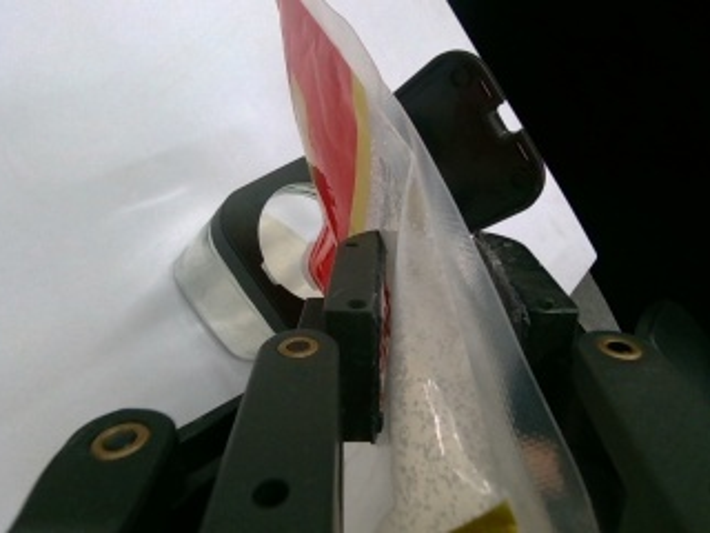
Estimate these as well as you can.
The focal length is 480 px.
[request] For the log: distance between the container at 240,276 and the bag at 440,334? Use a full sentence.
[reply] The Euclidean distance from the container at 240,276 to the bag at 440,334 measures 13.3 cm.
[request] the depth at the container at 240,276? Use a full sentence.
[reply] The container at 240,276 sits 20.3 cm from the camera.
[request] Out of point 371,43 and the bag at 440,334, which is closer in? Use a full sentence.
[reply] Of point 371,43 and the bag at 440,334, nearest the camera position is the bag at 440,334.
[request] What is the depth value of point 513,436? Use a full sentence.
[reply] The distance between the camera and point 513,436 comes out to 7.1 cm.
